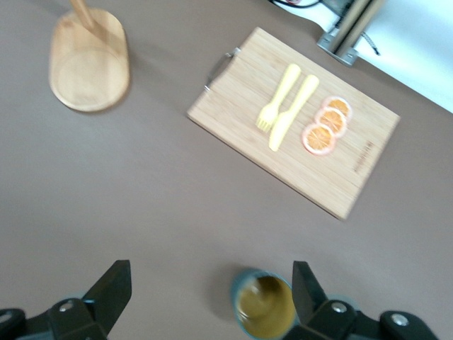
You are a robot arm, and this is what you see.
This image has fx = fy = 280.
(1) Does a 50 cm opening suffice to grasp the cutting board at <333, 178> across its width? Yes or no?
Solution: Yes.
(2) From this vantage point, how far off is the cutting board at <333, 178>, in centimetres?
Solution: Roughly 48.2 cm.
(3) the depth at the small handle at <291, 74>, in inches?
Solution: Roughly 20.4 in.
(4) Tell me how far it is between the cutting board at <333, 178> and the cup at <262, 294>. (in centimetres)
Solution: Roughly 22.9 cm.
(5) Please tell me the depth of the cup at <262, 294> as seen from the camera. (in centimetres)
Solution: Roughly 42.9 cm.
